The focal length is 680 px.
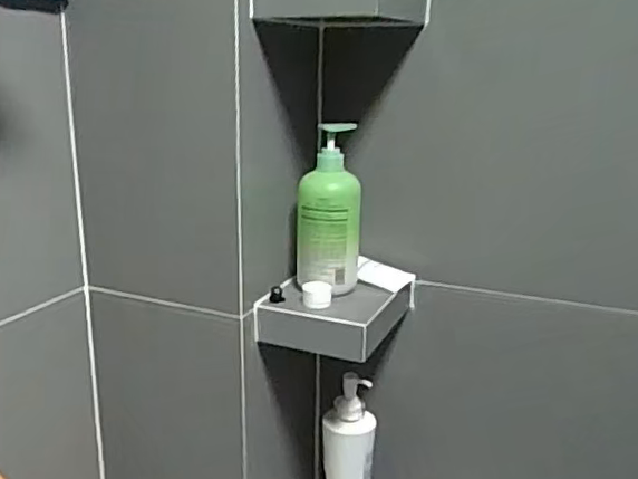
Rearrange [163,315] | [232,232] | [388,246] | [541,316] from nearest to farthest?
[232,232]
[163,315]
[541,316]
[388,246]

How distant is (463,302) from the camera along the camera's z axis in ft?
3.582

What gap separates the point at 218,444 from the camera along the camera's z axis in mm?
924

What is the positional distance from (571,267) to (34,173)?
40.28 inches

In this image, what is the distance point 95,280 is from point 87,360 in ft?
0.399

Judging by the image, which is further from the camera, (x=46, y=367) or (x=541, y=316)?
(x=541, y=316)

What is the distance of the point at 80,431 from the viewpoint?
0.993 m

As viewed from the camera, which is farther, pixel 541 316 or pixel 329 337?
pixel 541 316

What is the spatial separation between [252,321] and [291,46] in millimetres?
409

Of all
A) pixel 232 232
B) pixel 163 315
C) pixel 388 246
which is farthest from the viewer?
pixel 388 246

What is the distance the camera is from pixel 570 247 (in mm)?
1400

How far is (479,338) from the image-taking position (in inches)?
43.65

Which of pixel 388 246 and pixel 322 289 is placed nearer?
pixel 322 289

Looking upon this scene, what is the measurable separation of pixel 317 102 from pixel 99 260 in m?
0.389

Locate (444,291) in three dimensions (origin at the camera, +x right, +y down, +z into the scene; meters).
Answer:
(0.196, 0.083, 1.092)

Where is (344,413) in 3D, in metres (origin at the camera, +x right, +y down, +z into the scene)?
(0.035, 0.253, 0.992)

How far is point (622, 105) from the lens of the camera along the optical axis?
3.928 feet

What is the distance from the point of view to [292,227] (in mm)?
942

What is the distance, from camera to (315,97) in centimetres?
100.9

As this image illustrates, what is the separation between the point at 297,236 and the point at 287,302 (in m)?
0.093

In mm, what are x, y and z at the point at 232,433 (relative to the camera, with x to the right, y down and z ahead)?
(-117, 260, 904)

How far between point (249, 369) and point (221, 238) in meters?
0.180

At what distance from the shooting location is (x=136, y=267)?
91.6cm
